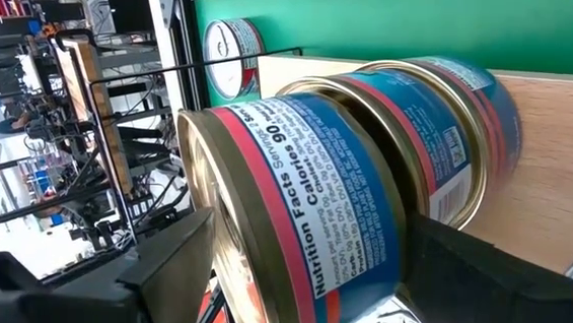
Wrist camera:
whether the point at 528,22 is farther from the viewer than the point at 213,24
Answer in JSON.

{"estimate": false}

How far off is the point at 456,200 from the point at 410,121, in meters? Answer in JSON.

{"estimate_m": 0.037}

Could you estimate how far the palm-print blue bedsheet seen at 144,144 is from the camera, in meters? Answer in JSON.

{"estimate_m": null}

